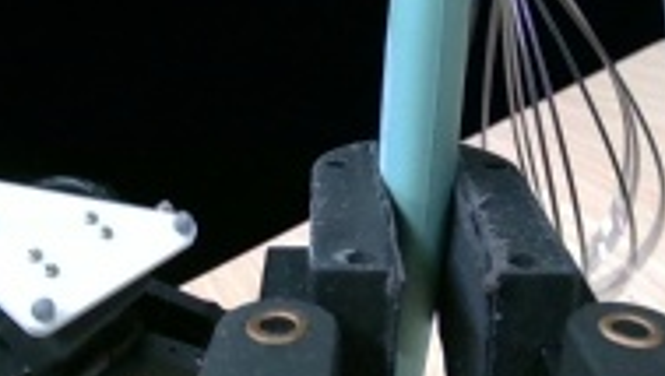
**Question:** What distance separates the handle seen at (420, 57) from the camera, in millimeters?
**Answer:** 89 mm

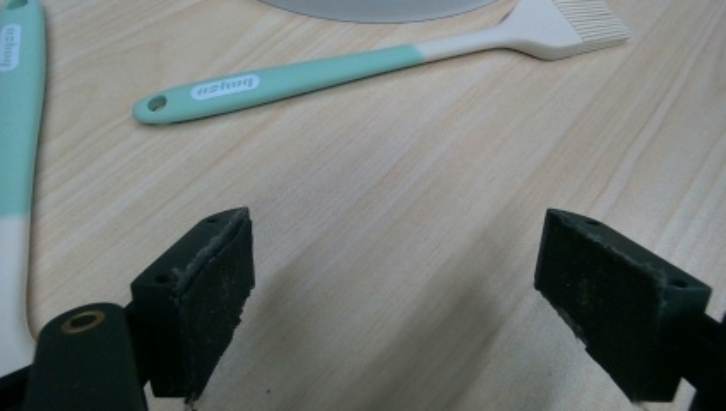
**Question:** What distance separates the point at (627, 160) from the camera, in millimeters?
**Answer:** 137 mm

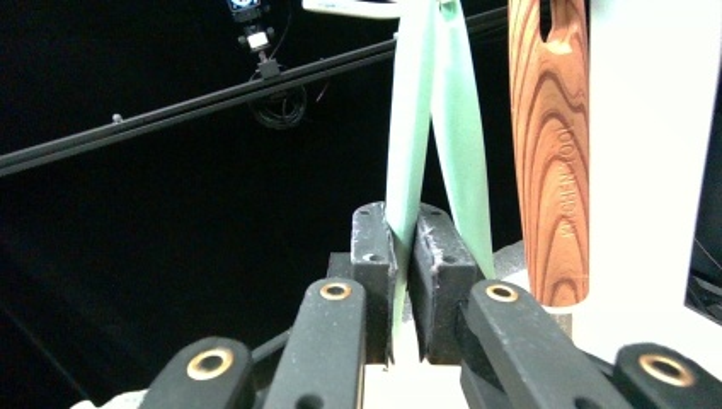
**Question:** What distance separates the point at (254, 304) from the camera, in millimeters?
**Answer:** 1140 mm

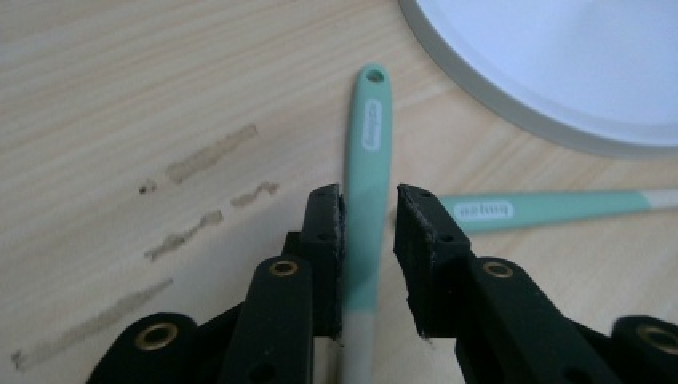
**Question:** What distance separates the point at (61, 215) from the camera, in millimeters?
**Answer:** 122 mm

